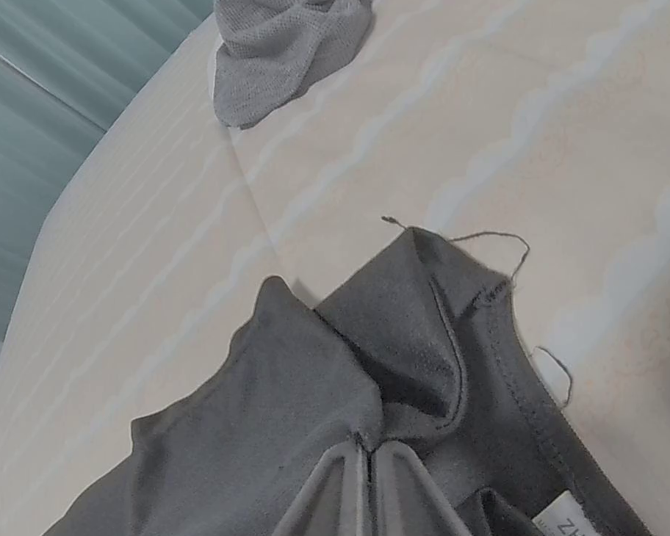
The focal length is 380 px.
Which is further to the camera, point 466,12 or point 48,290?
point 48,290

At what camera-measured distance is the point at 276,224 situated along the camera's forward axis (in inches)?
9.16

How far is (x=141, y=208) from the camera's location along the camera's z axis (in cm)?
41.3

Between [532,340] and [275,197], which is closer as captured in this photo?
[532,340]

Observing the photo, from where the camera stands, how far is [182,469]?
184mm

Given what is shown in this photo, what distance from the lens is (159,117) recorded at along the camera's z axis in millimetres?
592

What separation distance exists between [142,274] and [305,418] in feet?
0.816

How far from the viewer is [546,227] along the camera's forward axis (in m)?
0.128

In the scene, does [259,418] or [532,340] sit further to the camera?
[259,418]

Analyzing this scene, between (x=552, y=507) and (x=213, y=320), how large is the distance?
0.656ft

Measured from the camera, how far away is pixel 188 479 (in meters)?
0.178

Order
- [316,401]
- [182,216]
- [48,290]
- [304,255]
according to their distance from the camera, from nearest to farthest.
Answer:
[316,401]
[304,255]
[182,216]
[48,290]

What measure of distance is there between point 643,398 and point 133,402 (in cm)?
29.2

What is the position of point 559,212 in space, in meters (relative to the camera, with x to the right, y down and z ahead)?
(0.083, -0.020, 0.127)

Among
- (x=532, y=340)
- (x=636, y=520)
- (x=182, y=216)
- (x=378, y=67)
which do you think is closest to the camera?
(x=636, y=520)

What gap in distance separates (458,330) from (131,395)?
244mm

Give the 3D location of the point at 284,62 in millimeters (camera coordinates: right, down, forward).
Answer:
(-43, -166, 284)

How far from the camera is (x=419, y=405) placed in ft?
0.399

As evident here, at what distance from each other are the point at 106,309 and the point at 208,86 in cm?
32.1

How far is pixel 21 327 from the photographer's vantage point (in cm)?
67.7

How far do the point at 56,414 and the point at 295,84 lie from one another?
409mm

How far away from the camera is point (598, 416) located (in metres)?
0.094

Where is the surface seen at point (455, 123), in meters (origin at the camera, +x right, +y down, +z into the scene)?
(0.060, -0.072, 0.177)
